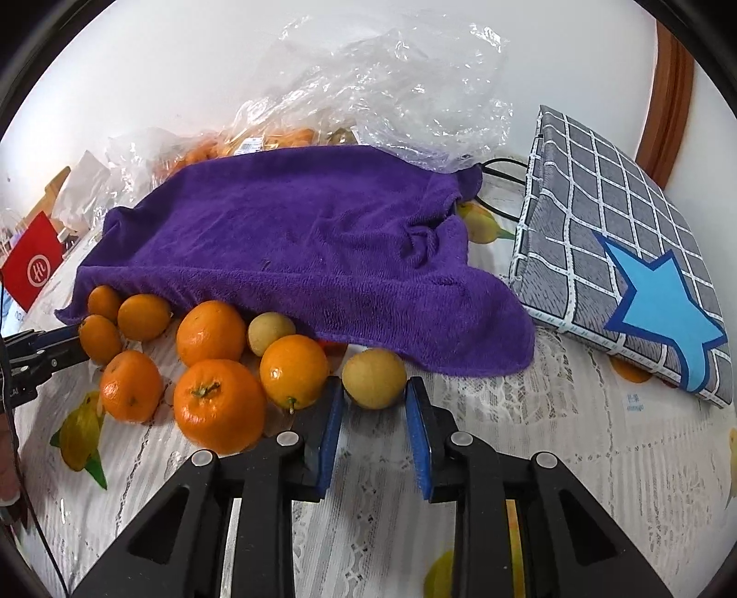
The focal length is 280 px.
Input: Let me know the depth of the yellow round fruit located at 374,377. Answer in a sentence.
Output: The z-distance from the camera to the yellow round fruit located at 374,377 is 108 mm.
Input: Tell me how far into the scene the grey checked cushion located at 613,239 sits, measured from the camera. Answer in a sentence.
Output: The grey checked cushion located at 613,239 has a depth from the camera of 171 mm.
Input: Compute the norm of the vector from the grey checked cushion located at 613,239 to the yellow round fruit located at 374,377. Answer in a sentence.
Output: In the real scene, the grey checked cushion located at 613,239 and the yellow round fruit located at 374,377 are separated by 230 mm, point to point.
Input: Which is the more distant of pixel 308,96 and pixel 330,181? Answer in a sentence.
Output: Of pixel 308,96 and pixel 330,181, the one sitting further away is pixel 308,96.
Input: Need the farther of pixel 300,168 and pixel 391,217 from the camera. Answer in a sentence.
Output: Depth comparison of pixel 300,168 and pixel 391,217: the farther is pixel 300,168.
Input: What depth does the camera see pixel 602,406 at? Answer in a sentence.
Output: Pixel 602,406 has a depth from the camera of 109 mm.
